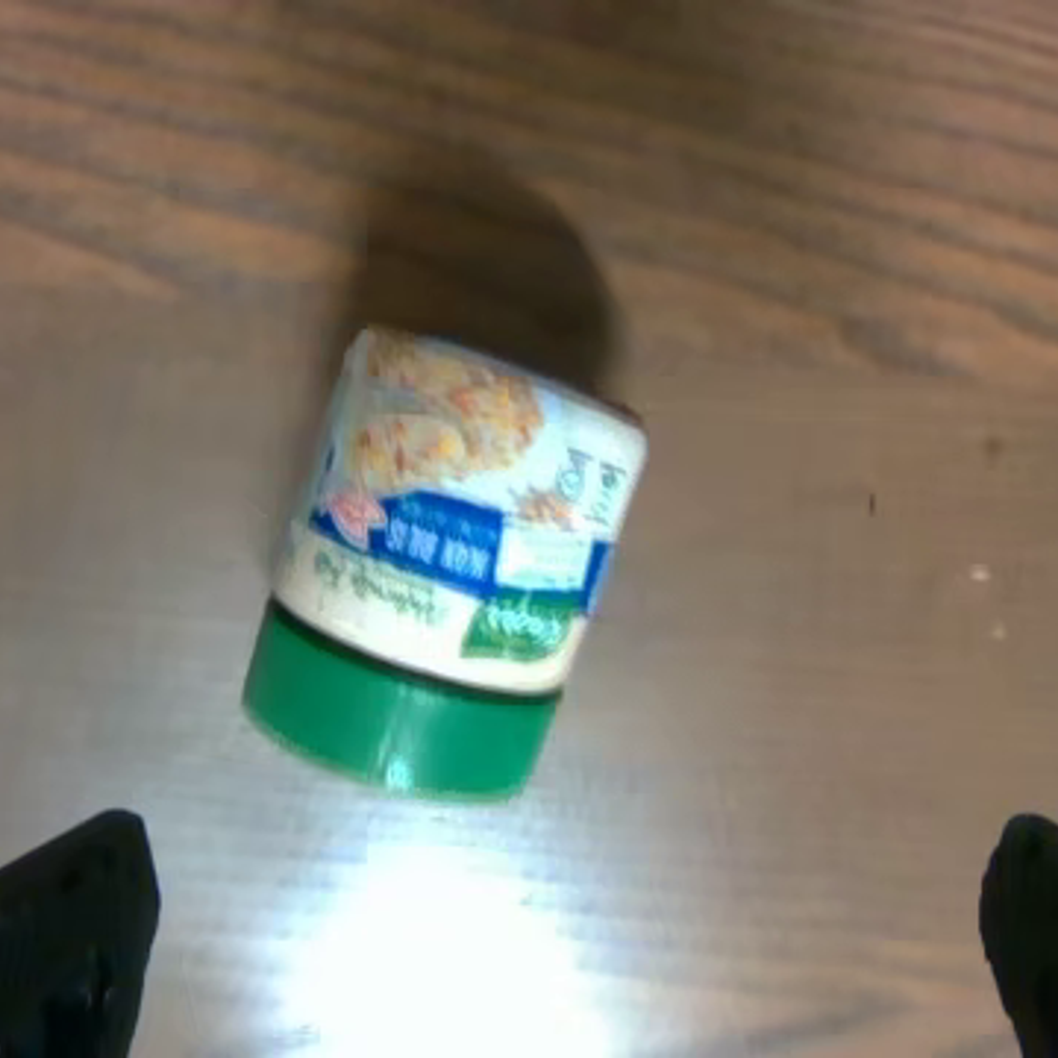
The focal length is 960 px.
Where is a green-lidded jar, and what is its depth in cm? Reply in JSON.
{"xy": [448, 548], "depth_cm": 17.3}
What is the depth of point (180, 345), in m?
0.227
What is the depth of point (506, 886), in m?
0.255
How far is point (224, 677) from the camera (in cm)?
23.8
